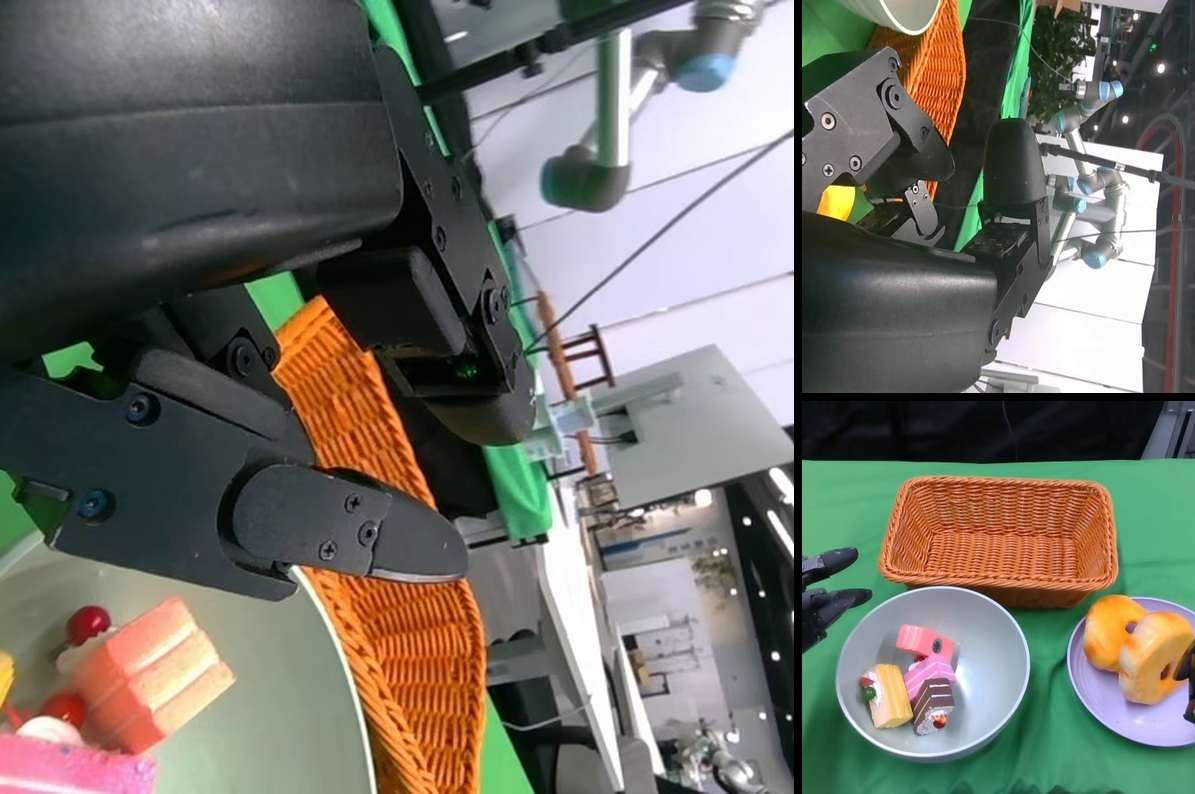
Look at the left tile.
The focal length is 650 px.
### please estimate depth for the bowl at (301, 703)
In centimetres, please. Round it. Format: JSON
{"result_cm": 25}

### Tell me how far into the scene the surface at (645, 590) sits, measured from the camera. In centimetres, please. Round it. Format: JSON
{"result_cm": 591}

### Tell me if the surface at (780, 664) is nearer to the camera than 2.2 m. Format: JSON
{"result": false}

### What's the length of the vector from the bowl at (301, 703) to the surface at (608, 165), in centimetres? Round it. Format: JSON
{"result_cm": 136}

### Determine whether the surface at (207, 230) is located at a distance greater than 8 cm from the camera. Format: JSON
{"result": false}

